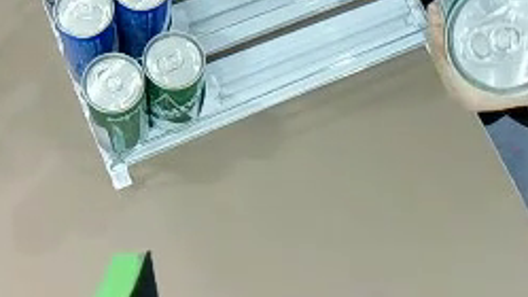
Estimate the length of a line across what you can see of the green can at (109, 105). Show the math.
Real span ≈ 4.5 cm
Edge pixels: (89, 108), (144, 101)
Span in the image = √((144 - 89)² + (108 - 101)²) = 55 px
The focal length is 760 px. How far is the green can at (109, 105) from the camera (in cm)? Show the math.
Distance = focal length × real span / span in the image = 760 × 4.5 / 55 = 62.2 cm
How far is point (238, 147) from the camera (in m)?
0.746
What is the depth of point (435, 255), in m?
0.746
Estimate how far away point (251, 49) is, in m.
0.780
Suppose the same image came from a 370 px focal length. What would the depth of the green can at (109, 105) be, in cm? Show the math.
Distance = focal length × real span / span in the image = 370 × 4.5 / 55 = 30.3 cm
